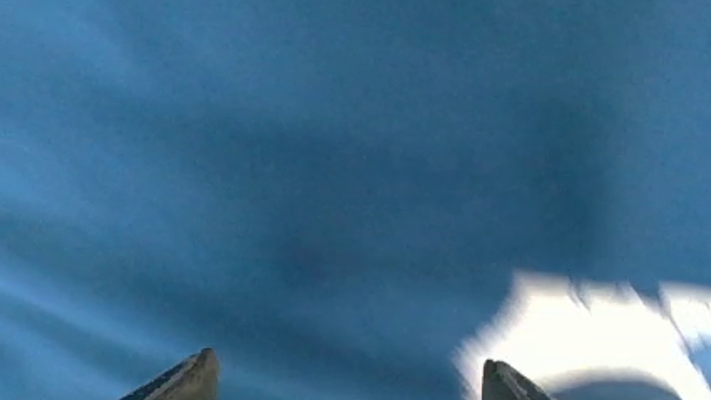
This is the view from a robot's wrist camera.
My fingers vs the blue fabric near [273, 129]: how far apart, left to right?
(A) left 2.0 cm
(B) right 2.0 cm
(A)

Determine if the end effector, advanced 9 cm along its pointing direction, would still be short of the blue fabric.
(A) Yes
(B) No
(B)

